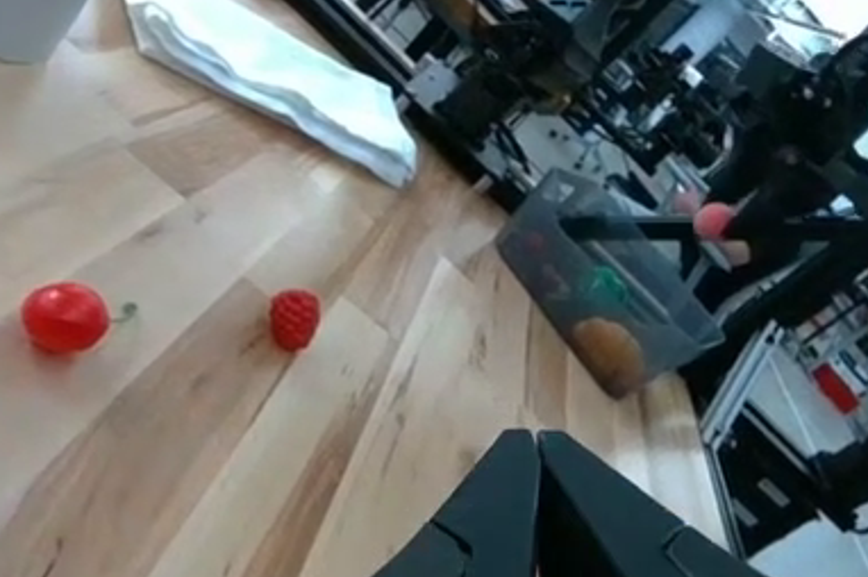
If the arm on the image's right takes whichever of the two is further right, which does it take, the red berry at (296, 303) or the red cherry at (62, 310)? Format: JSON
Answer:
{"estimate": "the red berry"}
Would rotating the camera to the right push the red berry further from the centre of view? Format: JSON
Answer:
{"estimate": "yes"}
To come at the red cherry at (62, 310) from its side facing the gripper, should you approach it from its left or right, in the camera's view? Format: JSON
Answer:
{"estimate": "right"}
